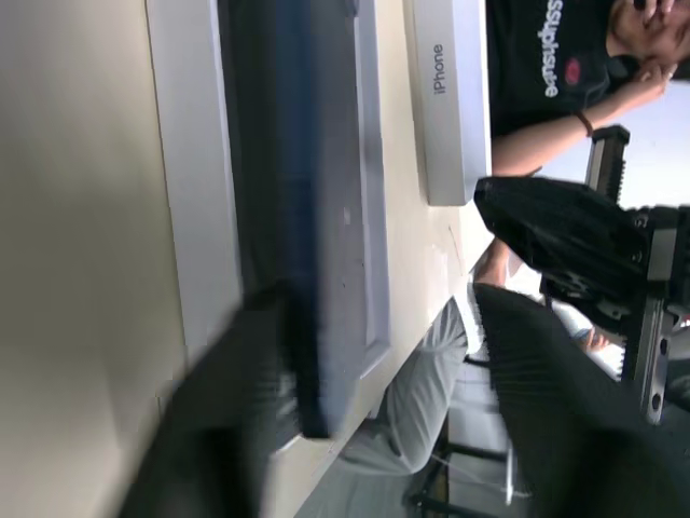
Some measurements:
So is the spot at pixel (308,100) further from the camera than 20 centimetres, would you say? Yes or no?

No.

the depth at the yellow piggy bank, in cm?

I don't see a yellow piggy bank.

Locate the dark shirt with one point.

(562,65)

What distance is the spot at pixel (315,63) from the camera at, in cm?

Somewhere near 9.5 centimetres.

